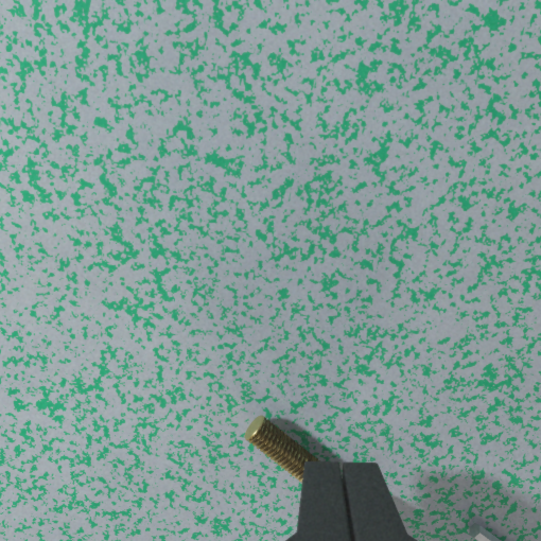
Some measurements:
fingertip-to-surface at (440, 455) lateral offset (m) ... right: 0.031
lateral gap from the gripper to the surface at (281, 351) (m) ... left: 0.014
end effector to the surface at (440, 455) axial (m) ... 0.025
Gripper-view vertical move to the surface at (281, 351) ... up
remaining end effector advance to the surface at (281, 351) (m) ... 0.023
